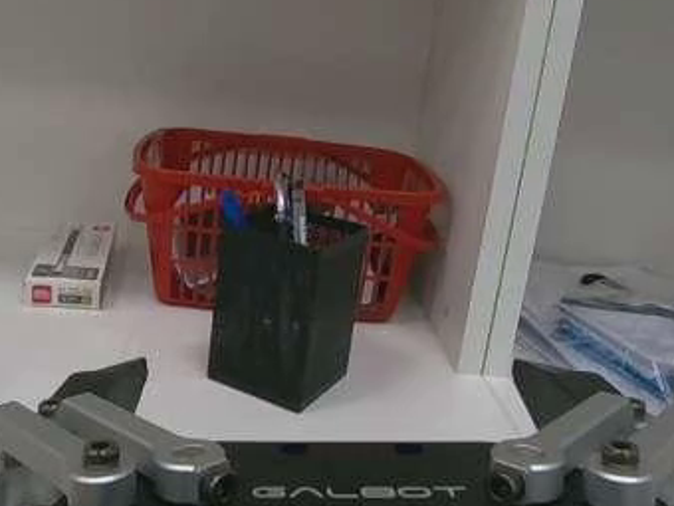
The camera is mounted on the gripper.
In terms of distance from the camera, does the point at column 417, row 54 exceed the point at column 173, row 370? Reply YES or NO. YES
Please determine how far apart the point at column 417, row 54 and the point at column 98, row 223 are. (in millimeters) 346
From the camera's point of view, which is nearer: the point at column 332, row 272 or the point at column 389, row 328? point at column 332, row 272
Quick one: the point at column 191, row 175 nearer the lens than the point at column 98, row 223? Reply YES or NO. YES
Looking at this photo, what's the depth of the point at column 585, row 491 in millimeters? 133
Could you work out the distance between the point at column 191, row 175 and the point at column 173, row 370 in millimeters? 139
